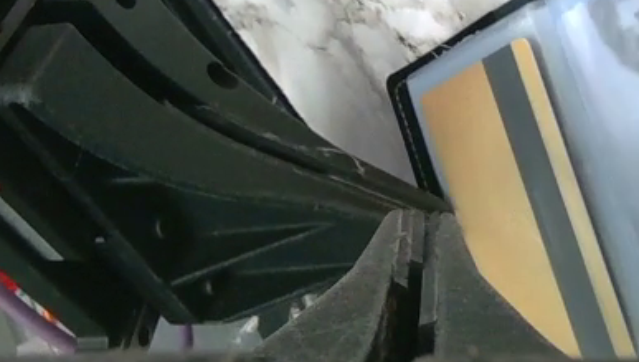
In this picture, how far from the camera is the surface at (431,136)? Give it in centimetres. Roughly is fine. 21 cm
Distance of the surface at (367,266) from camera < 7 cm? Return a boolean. false
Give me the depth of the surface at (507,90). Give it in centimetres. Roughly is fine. 18 cm
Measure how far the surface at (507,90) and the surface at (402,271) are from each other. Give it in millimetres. 90 mm
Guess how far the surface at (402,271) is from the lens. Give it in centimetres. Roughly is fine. 11 cm
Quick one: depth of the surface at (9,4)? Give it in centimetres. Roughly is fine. 18 cm
